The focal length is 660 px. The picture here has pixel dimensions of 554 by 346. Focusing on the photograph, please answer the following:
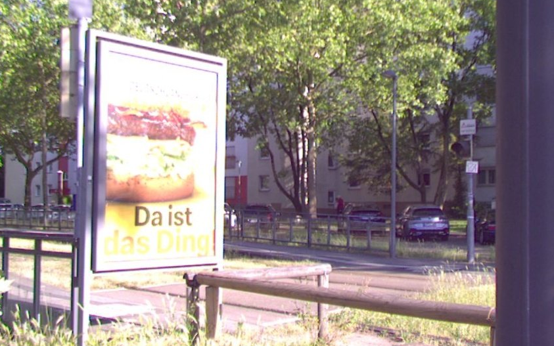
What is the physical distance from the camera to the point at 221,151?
20.6ft

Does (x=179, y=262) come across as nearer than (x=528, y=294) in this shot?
Yes

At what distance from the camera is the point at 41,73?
31.7m

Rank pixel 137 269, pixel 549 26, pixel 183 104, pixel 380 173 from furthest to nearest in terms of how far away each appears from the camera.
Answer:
pixel 380 173
pixel 183 104
pixel 137 269
pixel 549 26

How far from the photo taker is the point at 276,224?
1949 cm

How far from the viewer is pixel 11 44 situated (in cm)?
2927

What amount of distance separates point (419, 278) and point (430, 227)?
13726 mm

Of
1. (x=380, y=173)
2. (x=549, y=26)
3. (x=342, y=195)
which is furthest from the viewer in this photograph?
(x=342, y=195)

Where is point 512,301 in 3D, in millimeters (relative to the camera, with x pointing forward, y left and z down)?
(8417, -3096, 1635)

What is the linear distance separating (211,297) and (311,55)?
22388 mm

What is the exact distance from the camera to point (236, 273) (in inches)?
200

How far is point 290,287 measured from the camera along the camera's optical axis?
1083 cm

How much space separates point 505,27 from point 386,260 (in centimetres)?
1412

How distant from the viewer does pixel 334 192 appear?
53.5 m

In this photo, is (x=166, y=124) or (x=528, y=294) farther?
(x=528, y=294)

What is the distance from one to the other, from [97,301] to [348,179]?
124 feet

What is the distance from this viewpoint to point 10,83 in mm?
38822

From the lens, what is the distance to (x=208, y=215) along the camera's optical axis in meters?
6.19

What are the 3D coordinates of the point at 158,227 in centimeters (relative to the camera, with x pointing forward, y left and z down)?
(579, 103, 46)

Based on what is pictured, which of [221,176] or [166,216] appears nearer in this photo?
[166,216]

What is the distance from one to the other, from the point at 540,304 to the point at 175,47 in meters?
5.66

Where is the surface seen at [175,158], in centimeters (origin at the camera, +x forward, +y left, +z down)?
(597, 91, -13)

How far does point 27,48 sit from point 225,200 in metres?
29.7
